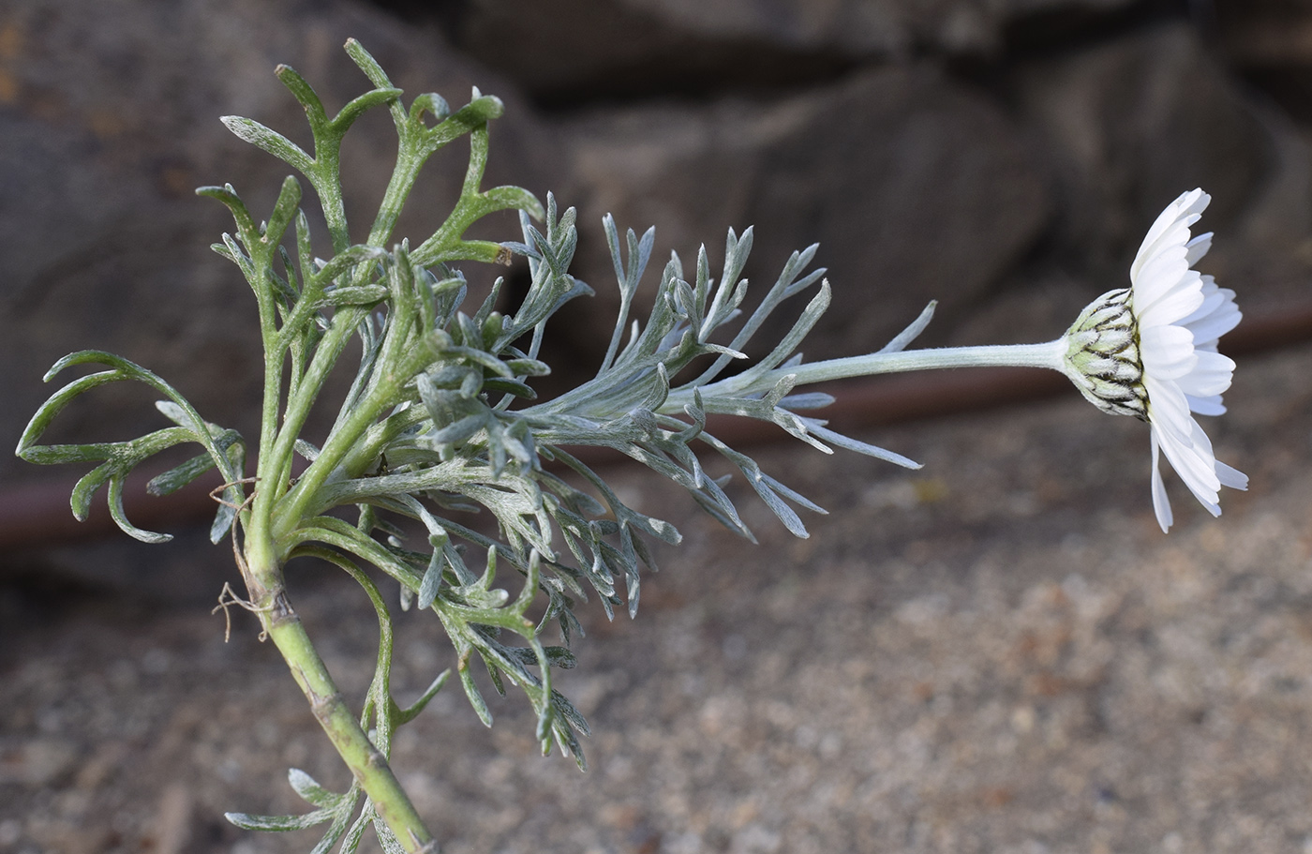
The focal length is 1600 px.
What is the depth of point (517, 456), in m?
0.182
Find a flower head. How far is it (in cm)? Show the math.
Location: (1164, 352)
Edges: (1161, 213), (1170, 525)
Size in pixels = sqrt((1170 - 1161)**2 + (525 - 213)**2) = 312 px
True size ~ 3.6 cm
Distance from the camera = focal length * true size / size in pixels = 1600 * 3.6 / 312 = 18.5 cm
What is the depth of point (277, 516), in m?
0.197
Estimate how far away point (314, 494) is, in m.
0.196
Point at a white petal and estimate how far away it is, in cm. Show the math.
Location: (1160, 492)
Edges: (1152, 433), (1164, 532)
Size in pixels = sqrt((1164 - 1152)**2 + (532 - 433)**2) = 100 px
True size ~ 1.2 cm
Distance from the camera = focal length * true size / size in pixels = 1600 * 1.2 / 100 = 19.2 cm
